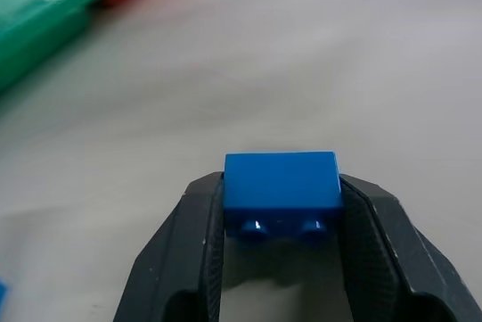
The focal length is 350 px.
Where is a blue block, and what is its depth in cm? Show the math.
Pixel: (280, 195)
Opposite edges: (282, 153), (282, 236)
Size in pixels = 236 − 153 = 83 px
Physical size ≈ 2.3 cm
Distance from the camera = focal length × physical size / size in pixels = 350 × 2.3 / 83 = 9.7 cm
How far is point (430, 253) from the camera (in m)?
0.065
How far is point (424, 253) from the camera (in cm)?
6.4
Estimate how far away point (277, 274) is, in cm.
9.3
